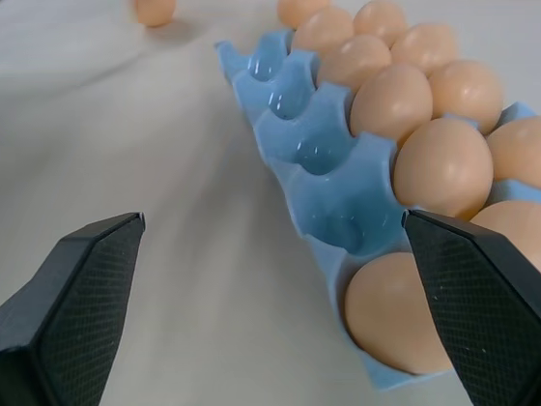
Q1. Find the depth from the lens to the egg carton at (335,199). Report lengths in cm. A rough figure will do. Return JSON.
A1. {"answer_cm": 17}

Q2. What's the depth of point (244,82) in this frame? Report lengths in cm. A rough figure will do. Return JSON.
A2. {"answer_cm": 21}

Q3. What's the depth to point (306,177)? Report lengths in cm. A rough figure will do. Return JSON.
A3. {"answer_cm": 16}

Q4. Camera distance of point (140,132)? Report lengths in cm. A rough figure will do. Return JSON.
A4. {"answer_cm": 23}

